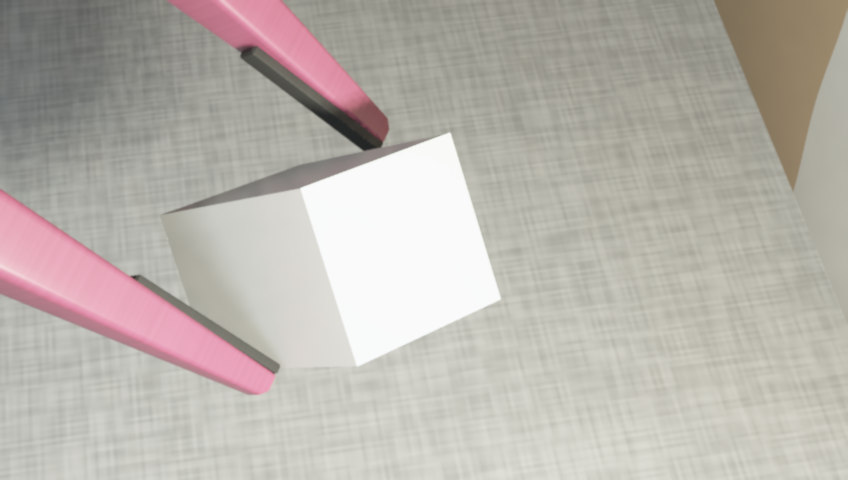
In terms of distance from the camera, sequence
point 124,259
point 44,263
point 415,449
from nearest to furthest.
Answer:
1. point 44,263
2. point 415,449
3. point 124,259

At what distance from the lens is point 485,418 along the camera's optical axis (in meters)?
0.58

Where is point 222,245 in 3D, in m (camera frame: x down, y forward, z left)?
(0.001, 0.336, 0.043)

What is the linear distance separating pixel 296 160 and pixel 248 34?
0.33m

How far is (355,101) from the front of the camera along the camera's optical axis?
1.139 feet

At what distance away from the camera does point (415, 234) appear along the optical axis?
323mm

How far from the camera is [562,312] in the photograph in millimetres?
610

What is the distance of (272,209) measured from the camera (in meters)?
0.32

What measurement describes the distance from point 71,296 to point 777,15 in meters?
0.41

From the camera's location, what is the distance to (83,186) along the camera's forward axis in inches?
25.45

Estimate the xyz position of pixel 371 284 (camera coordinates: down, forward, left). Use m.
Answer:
(0.009, 0.315, 0.010)

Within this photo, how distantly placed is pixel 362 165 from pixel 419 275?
2.6cm

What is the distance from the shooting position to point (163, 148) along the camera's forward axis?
2.164 feet

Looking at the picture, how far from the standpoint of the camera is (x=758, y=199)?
25.43 inches

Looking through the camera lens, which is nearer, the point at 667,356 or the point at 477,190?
the point at 667,356

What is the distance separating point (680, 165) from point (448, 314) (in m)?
0.35

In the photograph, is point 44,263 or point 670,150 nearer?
point 44,263
